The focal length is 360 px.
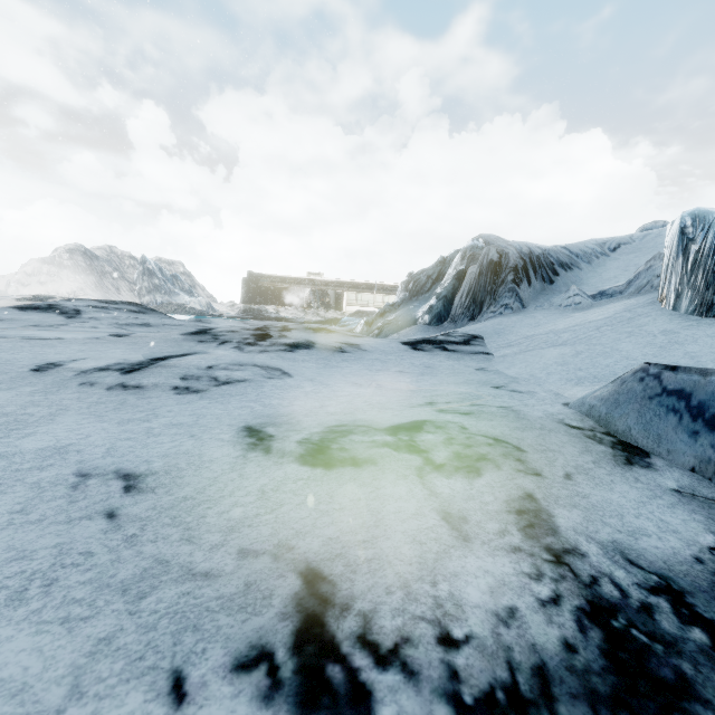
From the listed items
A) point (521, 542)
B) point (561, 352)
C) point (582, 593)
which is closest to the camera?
point (582, 593)

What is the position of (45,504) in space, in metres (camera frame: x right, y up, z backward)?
(-1.14, -0.54, -1.31)

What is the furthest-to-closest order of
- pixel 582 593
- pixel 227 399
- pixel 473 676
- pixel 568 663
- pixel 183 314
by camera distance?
pixel 183 314
pixel 227 399
pixel 582 593
pixel 568 663
pixel 473 676

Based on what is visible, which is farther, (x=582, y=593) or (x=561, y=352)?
(x=561, y=352)

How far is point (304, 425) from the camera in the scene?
2148mm

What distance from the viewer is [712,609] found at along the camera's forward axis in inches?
41.1

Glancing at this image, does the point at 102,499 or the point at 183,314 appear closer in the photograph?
the point at 102,499

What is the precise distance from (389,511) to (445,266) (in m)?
15.6

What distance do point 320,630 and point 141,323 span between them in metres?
11.4

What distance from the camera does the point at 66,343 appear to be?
201 inches

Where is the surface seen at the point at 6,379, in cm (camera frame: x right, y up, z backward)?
(-301, -19, -306)

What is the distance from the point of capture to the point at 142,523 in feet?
3.98

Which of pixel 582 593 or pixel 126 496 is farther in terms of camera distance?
pixel 126 496

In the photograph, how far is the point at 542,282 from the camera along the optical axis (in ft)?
33.1

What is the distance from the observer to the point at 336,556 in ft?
3.50

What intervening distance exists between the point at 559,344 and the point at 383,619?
5.79m

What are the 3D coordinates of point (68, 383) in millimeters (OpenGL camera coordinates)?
(-2359, -214, -2920)

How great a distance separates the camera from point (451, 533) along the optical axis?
3.93 ft

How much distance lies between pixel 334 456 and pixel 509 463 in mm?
859

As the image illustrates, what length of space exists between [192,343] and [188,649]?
17.5 ft

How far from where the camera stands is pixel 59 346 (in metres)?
4.84

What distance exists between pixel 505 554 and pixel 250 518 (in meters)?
0.85

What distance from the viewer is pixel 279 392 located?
2.99 meters
